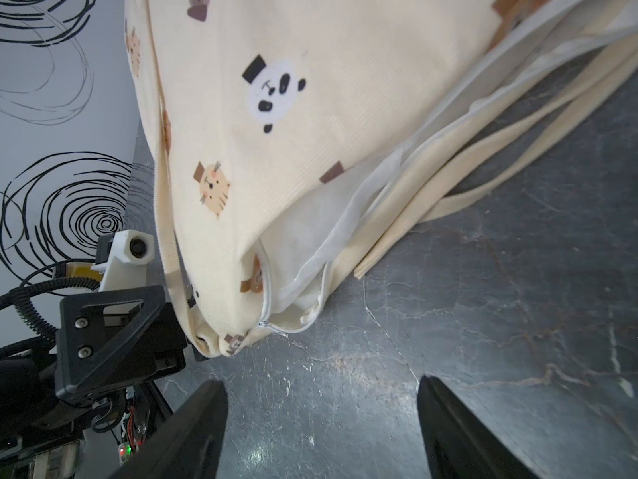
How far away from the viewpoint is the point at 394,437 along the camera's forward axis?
16.6 centimetres

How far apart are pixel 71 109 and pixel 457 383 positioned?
808 mm

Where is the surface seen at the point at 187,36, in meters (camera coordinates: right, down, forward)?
(-0.077, -0.112, 0.159)

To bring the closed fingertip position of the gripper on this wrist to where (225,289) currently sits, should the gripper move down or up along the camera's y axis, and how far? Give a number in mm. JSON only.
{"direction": "up", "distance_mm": 22}

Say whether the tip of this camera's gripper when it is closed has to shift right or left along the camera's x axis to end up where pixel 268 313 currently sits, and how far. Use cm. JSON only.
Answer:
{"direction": "left", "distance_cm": 3.5}

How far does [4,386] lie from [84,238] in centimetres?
53.6

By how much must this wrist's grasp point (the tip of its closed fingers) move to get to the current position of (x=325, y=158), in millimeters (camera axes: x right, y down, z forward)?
(1, -81, 12)

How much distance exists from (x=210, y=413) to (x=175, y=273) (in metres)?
0.146

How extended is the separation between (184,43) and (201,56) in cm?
2.3

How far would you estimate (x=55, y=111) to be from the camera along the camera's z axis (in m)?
0.560

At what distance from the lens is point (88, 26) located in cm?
57.2

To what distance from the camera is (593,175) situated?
118 millimetres

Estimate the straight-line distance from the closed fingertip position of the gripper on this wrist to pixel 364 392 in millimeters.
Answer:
104

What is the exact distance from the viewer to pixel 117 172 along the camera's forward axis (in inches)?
25.30

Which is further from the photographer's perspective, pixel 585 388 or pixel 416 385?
pixel 416 385

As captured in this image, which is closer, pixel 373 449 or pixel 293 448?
pixel 373 449

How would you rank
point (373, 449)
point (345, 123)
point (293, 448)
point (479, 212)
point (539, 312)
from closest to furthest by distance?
1. point (345, 123)
2. point (539, 312)
3. point (479, 212)
4. point (373, 449)
5. point (293, 448)

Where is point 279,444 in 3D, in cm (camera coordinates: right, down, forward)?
(-3.4, 16.4, 23.1)

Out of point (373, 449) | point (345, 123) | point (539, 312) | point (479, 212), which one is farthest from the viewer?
point (373, 449)

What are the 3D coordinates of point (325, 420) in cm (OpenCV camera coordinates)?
(0.5, 12.7, 20.2)

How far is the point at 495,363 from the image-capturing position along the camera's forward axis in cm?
13.6

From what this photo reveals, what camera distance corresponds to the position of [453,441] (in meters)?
0.072

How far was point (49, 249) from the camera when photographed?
0.600 m

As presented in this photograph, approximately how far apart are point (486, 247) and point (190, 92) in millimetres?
189

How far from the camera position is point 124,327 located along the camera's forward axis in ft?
0.626

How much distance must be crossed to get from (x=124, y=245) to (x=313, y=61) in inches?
8.83

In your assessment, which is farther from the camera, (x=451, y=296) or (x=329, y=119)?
(x=451, y=296)
